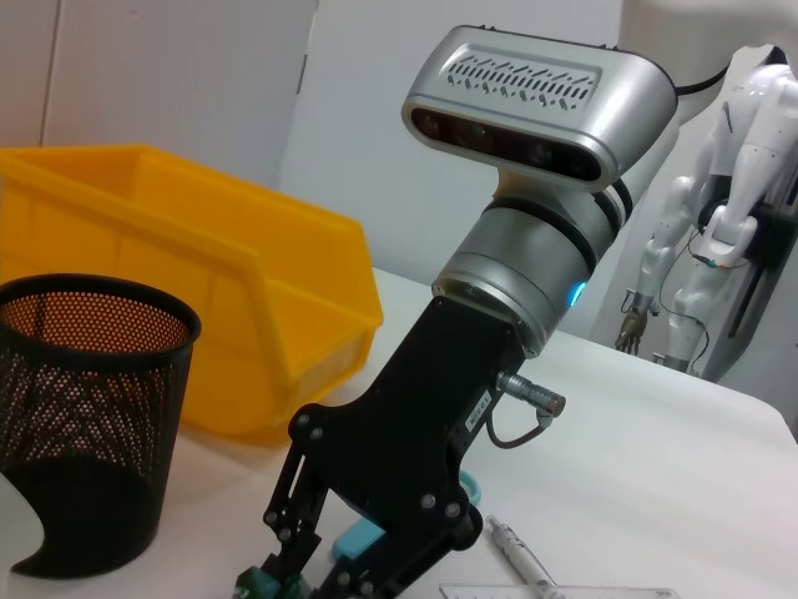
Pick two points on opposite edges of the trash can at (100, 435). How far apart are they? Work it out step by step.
Actual span ≈ 13.0 cm
Endpoints: (100, 277), (100, 572)
Apparent span = 572 − 277 = 295 px
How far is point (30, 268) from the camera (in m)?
0.459
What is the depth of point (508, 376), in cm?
29.9
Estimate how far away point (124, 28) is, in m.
0.547
